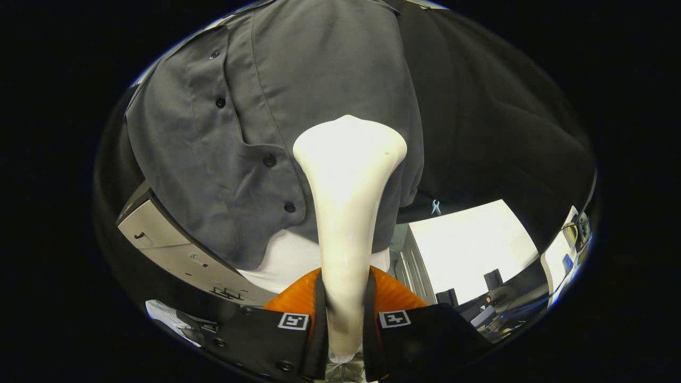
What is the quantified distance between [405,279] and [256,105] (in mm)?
931

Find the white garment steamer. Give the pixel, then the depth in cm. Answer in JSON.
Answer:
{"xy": [346, 213], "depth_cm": 12.4}

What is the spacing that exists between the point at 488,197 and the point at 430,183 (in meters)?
0.56

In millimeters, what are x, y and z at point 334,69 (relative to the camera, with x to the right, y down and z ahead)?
(-13, -162, 143)

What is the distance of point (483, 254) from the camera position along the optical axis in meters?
0.47

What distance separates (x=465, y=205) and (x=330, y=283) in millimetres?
1474

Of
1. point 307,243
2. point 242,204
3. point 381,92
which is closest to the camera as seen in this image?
point 381,92

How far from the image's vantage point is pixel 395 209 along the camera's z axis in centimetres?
26.3

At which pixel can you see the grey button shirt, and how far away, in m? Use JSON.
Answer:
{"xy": [276, 117], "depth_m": 0.162}

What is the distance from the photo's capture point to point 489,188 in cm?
94.4

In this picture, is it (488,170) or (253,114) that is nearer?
(253,114)

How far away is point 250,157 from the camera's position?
17.7 cm

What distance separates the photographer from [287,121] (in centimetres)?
16.6

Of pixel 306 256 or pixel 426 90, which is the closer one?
pixel 306 256

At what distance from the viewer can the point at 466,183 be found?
102.9cm

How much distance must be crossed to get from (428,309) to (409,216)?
1.40 meters

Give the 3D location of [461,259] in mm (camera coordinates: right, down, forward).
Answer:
(430, 280, 478)

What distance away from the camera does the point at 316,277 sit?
12.2 cm

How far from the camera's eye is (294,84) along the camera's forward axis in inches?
5.81
